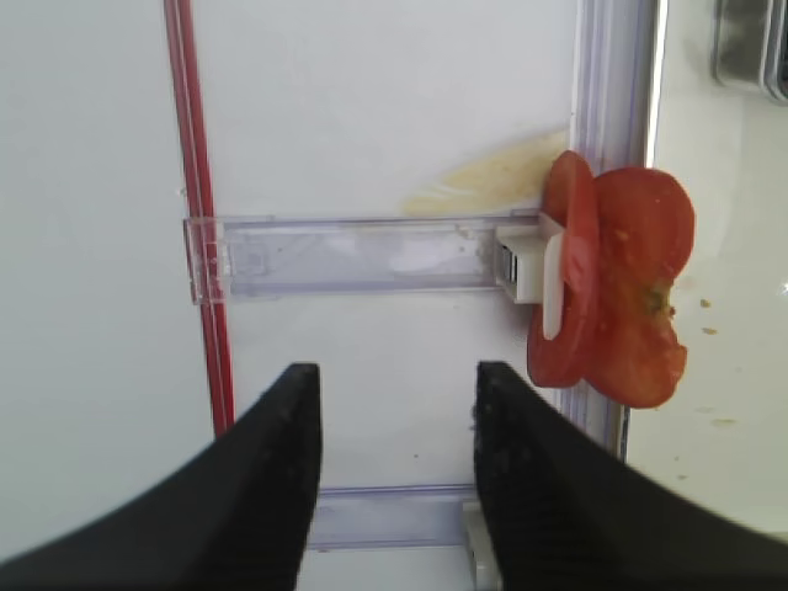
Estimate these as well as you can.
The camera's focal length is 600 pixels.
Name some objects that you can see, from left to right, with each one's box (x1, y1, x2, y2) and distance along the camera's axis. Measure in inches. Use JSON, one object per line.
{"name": "clear plastic rail", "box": [186, 212, 538, 304], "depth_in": 10.7}
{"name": "white plastic block", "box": [463, 501, 502, 591], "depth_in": 10.7}
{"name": "white plastic block", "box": [494, 227, 547, 304], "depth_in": 9.0}
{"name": "red tomato slice", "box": [527, 151, 600, 387], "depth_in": 8.6}
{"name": "red tomato slice", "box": [585, 169, 694, 408], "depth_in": 8.3}
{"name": "metal container", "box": [714, 0, 788, 105], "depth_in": 8.5}

